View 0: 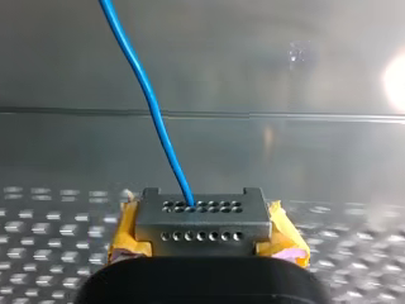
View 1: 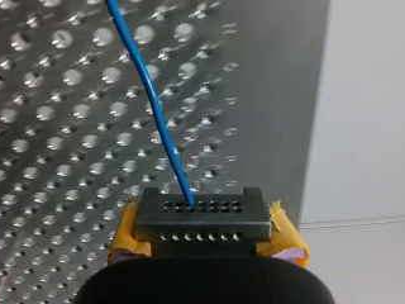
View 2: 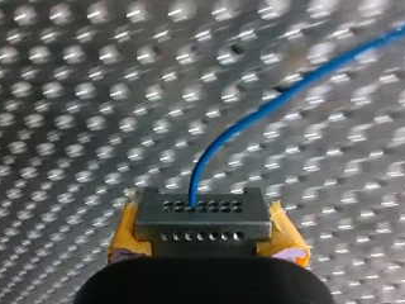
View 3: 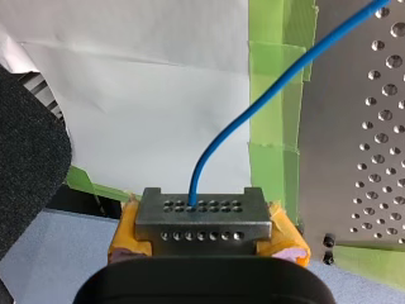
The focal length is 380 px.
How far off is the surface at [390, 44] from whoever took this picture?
Around 22.9 centimetres.
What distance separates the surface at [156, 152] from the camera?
Around 40.7 centimetres.
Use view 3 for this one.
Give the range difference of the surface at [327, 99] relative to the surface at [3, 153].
Around -14.9 centimetres.
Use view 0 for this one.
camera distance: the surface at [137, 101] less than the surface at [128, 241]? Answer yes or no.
No.
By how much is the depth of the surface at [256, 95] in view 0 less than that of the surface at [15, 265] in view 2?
9.6 centimetres.
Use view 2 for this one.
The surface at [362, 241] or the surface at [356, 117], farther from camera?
The surface at [362, 241].
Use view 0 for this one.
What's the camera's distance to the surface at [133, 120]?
Around 23.4 centimetres.
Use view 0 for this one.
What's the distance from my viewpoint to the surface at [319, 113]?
Around 21.9 centimetres.
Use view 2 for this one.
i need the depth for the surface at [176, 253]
Around 11.9 centimetres.
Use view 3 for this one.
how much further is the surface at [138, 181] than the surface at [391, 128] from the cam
Around 19.6 centimetres.
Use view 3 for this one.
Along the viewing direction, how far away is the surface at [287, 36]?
Around 25.2 centimetres.
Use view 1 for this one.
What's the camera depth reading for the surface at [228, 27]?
Around 19.2 centimetres.
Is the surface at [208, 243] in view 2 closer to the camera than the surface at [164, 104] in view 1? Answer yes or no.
Yes.
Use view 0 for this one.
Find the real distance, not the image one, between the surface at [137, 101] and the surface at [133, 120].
Around 1.2 centimetres.
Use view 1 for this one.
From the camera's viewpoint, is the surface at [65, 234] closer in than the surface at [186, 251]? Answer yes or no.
No.
